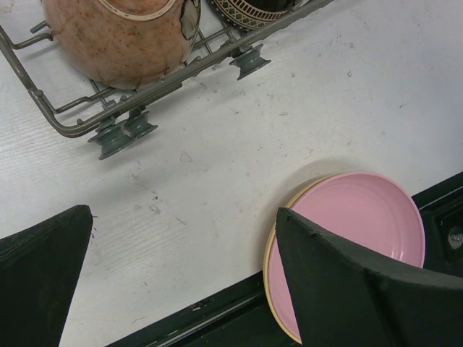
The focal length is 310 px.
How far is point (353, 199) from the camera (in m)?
0.35
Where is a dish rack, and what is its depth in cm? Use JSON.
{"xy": [117, 134], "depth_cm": 20.7}
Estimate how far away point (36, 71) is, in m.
0.27
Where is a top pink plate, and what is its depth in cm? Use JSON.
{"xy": [358, 204], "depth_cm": 35.8}
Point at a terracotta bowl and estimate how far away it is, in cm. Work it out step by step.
Pixel: (126, 39)
Endpoints: (60, 44), (192, 44)
Span in pixels = 192 - 60 = 132 px
Physical span ≈ 10.2 cm
Distance from the camera = focal length × physical span / span in pixels = 310 × 10.2 / 132 = 24.0 cm
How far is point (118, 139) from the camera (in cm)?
20.7
